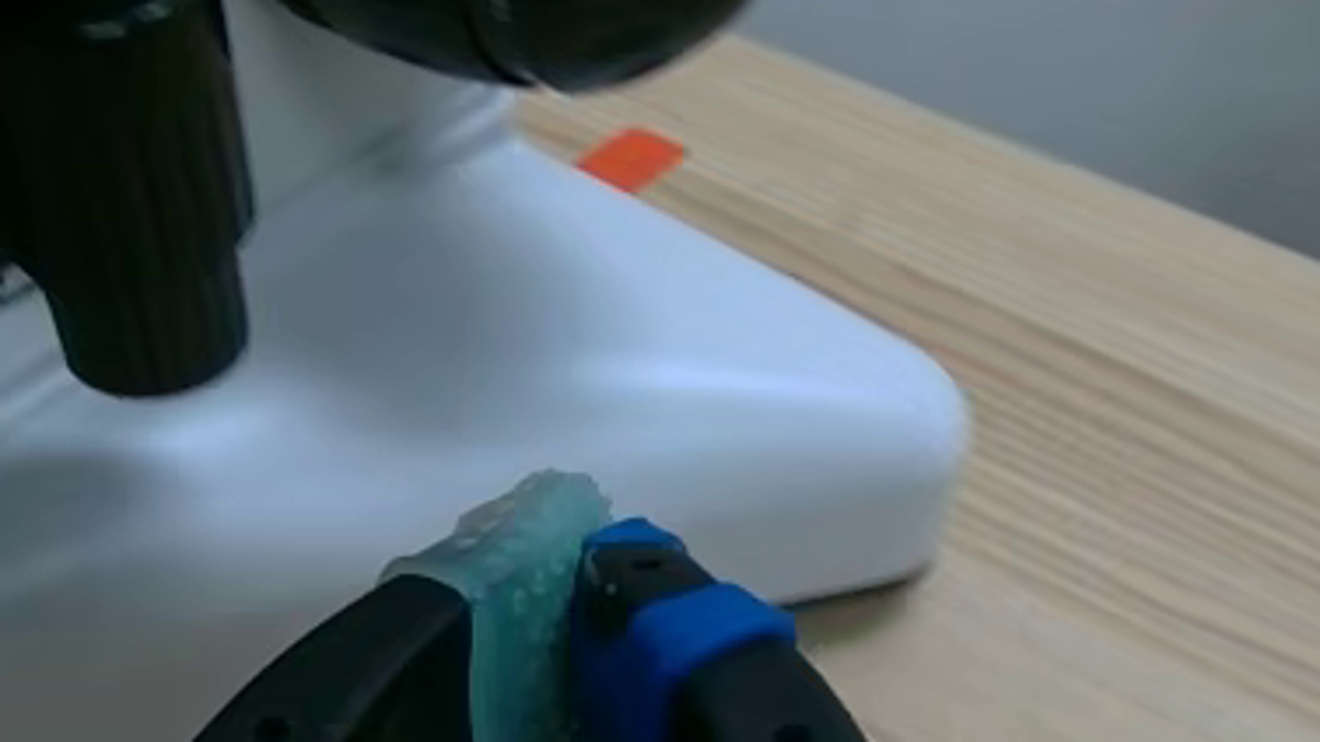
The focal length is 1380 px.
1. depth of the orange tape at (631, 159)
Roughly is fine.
around 36 centimeters
